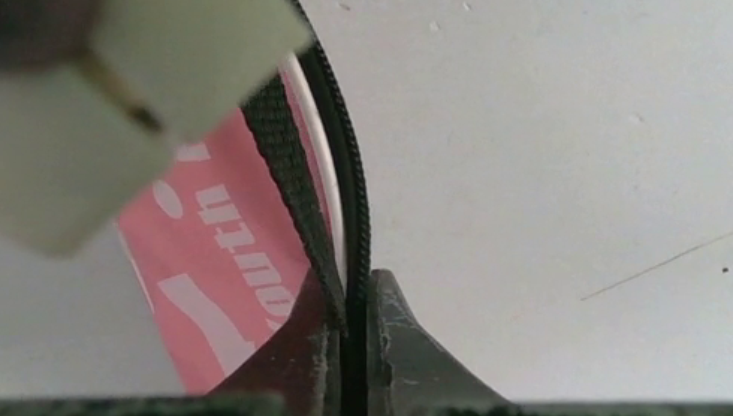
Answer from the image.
Q1. From where this photo was taken, how far away is the point at column 304, row 389? (Unit: mm) Answer in a sentence.
A1. The point at column 304, row 389 is at a depth of 80 mm.

Q2. how far apart the point at column 430, row 68 and the point at column 676, row 265
(Unit: mm) Answer in a sentence.
A2. The distance from the point at column 430, row 68 to the point at column 676, row 265 is 133 mm.

Q3. Where along the depth axis is the point at column 522, row 216, counting from the camera? (Unit: mm) Answer in a sentence.
A3. Along the camera's viewing axis, the point at column 522, row 216 is 256 mm out.

